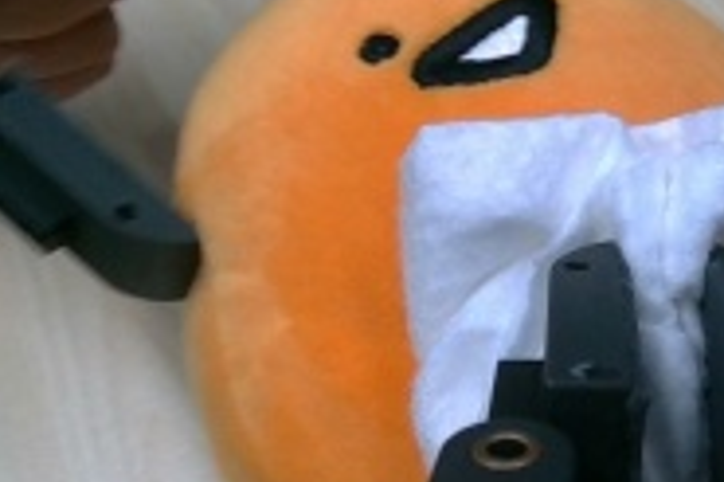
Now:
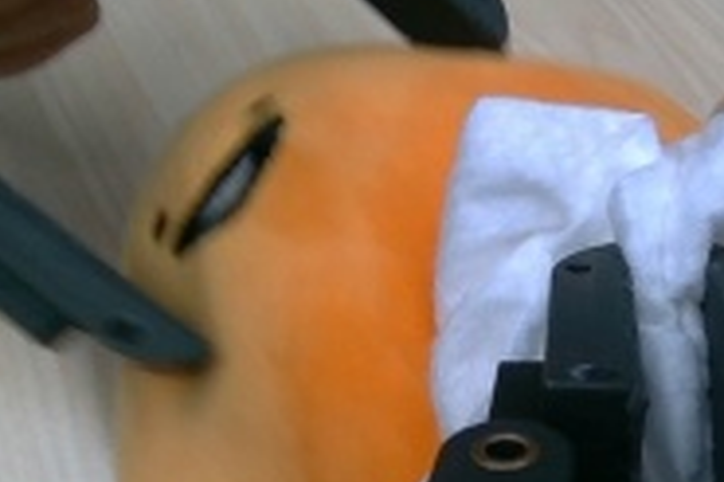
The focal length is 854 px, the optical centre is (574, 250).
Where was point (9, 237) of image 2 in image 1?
moved
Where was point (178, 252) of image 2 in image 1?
moved
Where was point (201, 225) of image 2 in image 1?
moved
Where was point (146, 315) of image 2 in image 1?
moved
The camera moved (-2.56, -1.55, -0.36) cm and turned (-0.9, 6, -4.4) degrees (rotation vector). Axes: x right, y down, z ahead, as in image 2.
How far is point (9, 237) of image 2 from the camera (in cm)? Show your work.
Same point in image 1: it moved, so can't triangulate
Depth by eye ≈ 11.3 cm
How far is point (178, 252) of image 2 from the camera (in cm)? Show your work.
Same point in image 1: it moved, so can't triangulate
Depth by eye ≈ 13.7 cm
